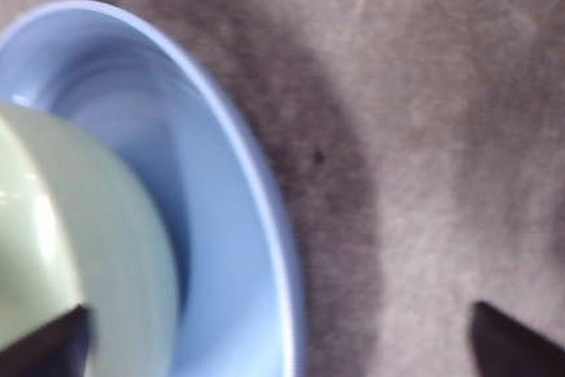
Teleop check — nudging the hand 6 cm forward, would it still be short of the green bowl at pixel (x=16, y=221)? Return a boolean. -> True
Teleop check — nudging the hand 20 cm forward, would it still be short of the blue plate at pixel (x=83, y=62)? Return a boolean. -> False
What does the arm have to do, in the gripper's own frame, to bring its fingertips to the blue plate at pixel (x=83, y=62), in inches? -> Left: 3.0 in, up: 1.3 in, forward: 4.9 in.
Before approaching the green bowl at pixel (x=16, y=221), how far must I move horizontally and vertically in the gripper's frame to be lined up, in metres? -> Left: 0.109 m, down: 0.032 m.
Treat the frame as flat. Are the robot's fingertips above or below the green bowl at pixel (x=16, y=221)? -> Below.
